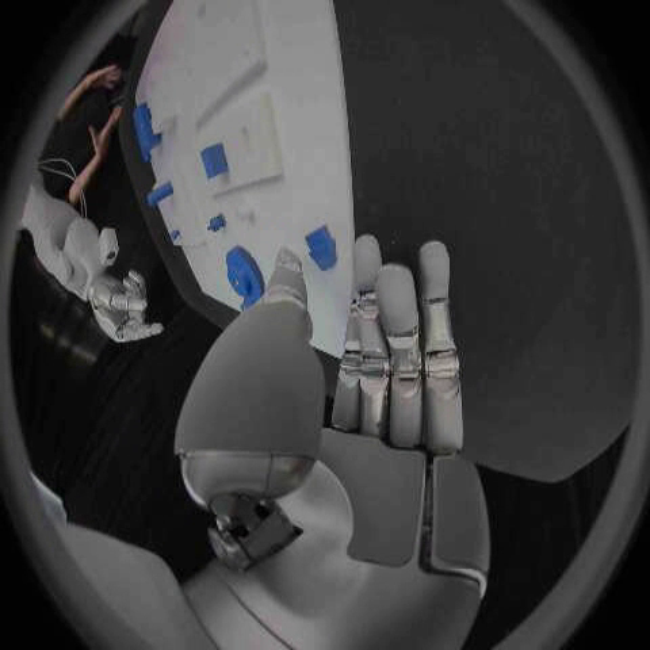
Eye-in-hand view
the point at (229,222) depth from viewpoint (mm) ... 186
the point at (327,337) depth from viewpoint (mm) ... 220
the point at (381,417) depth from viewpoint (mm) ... 84
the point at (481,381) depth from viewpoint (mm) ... 142
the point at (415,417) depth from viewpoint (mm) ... 78
